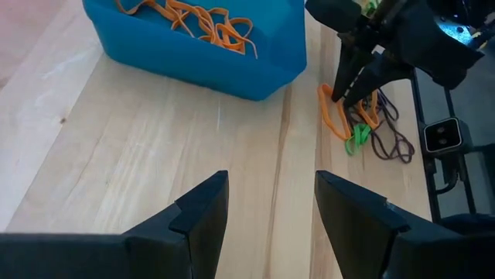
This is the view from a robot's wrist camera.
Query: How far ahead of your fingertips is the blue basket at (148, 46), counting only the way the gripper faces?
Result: 12.2 cm in the pointing direction.
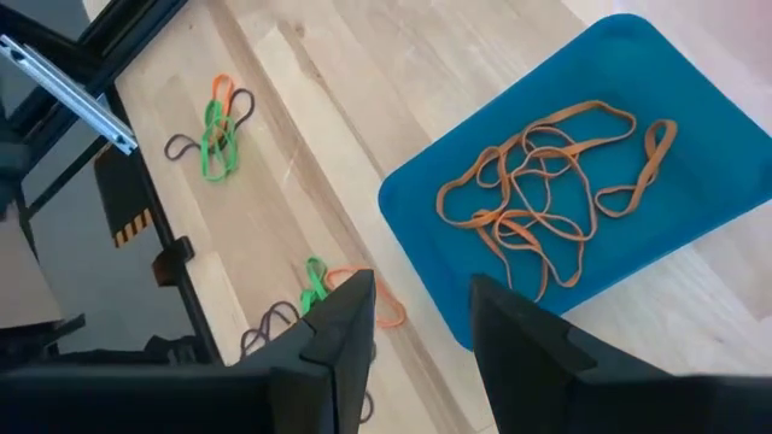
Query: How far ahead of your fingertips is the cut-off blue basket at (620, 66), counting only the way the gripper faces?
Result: 17.2 cm in the pointing direction.
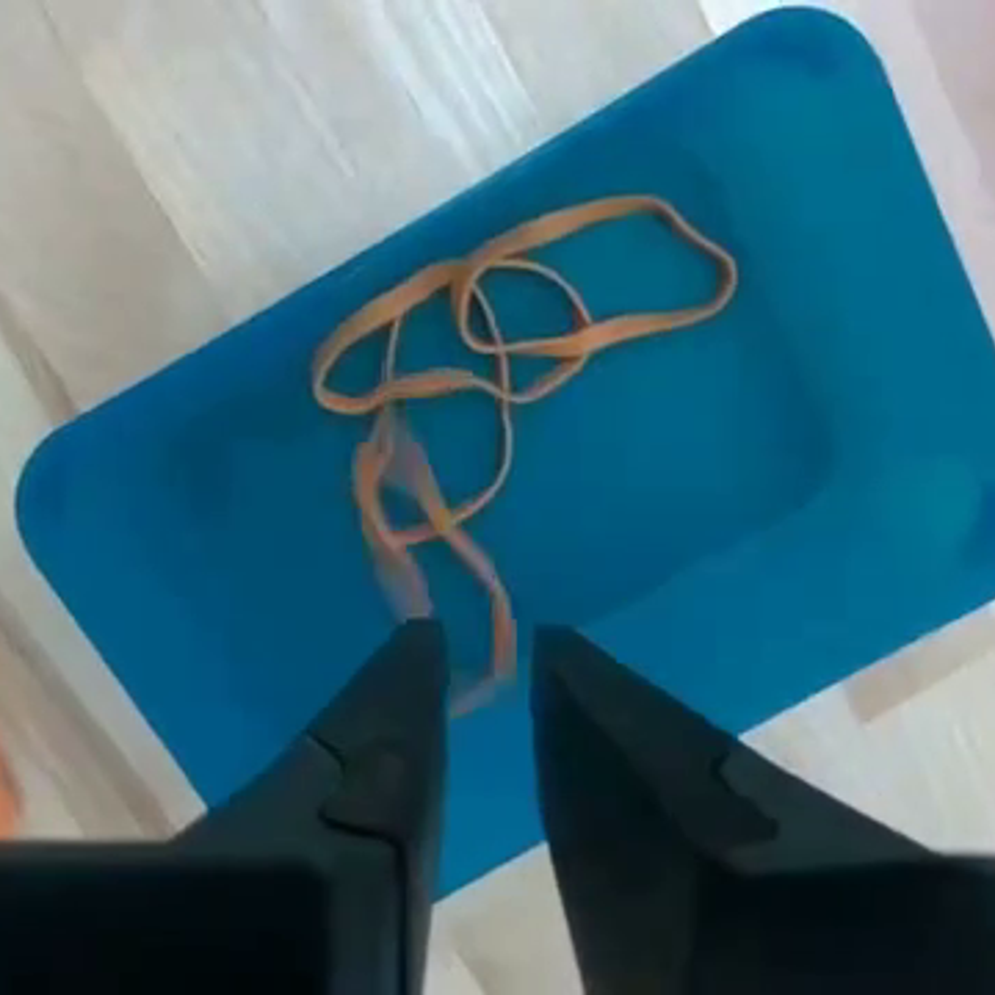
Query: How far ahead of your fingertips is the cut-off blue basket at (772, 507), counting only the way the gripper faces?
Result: 13.4 cm in the pointing direction.
